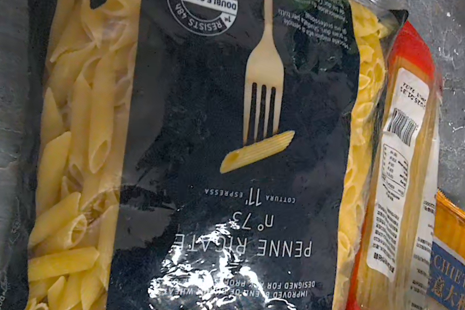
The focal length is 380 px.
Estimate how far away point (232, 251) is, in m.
0.17
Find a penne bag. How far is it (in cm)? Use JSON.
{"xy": [211, 81], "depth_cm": 16.1}
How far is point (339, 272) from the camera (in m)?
0.21
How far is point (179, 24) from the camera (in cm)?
15.8
